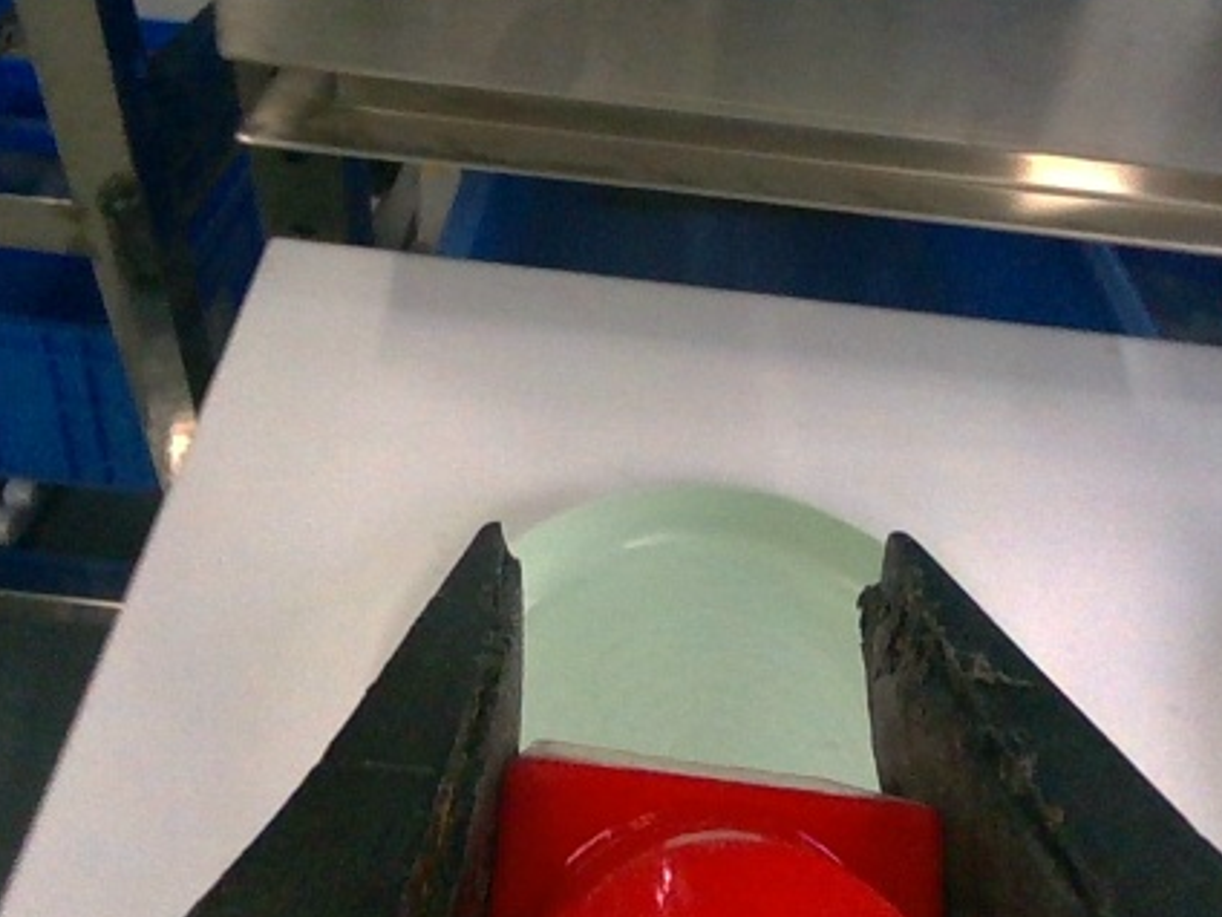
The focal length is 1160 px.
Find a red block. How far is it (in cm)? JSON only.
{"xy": [716, 872], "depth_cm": 6.9}
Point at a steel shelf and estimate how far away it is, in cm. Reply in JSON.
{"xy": [854, 24], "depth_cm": 35.5}
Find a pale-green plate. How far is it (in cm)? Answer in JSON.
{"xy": [696, 656], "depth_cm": 37.4}
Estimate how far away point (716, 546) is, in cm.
40.0
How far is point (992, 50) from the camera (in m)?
0.36
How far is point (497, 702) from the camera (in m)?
0.08
